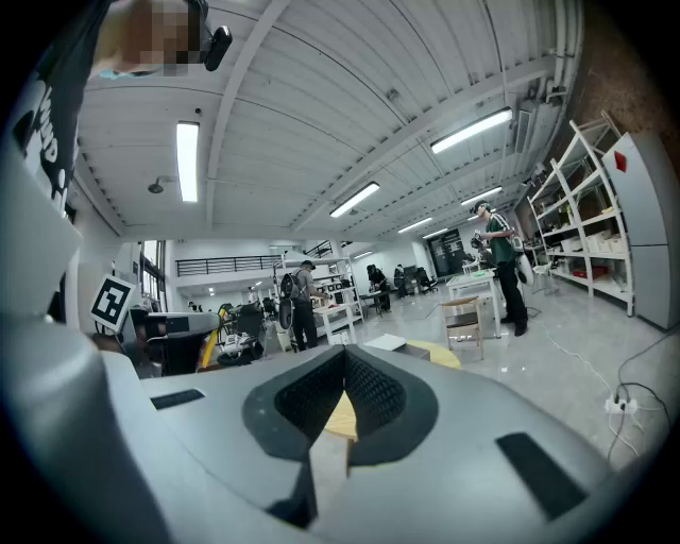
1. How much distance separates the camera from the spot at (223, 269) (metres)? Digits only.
4.83
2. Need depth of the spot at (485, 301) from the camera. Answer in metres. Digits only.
2.74
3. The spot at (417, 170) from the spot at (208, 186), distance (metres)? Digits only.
3.58
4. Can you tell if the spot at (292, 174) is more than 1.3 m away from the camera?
Yes
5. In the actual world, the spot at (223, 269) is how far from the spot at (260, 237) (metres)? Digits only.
2.57
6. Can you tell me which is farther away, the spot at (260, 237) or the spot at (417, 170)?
spot at (260, 237)
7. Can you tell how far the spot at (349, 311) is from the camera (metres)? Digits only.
2.84
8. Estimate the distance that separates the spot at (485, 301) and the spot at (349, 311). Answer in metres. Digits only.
2.94
